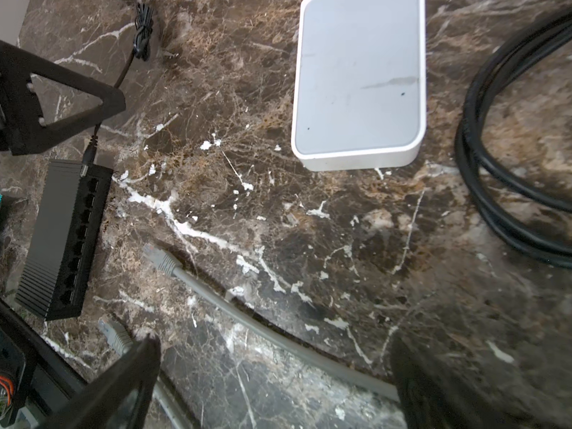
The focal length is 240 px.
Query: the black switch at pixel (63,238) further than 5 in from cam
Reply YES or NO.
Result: YES.
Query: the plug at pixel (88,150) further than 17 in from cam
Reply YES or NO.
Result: NO.
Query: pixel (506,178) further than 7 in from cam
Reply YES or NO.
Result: NO.
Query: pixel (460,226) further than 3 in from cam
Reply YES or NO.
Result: YES.
